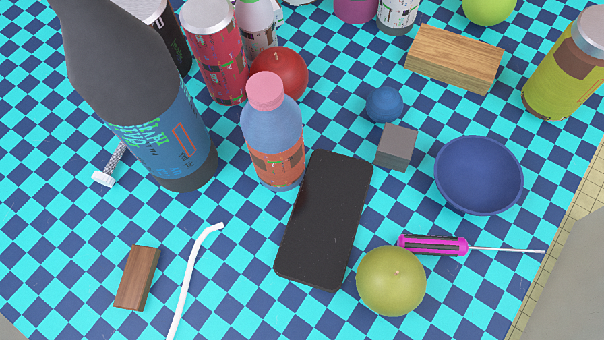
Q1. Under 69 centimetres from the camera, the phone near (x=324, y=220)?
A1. Yes.

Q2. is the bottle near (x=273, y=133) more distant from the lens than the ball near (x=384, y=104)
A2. No.

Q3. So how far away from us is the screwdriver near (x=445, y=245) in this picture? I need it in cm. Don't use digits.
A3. Forty-three centimetres.

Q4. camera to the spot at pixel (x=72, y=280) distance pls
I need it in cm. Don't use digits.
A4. Forty-five centimetres.

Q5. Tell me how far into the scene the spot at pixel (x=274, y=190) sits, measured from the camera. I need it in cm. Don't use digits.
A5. Forty-eight centimetres.

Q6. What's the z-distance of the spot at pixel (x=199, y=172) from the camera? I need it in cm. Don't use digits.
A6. Forty-six centimetres.

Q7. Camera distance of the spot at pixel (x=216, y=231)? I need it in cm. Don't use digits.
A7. Forty-seven centimetres.

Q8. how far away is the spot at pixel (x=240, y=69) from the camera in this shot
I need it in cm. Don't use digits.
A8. Forty-eight centimetres.

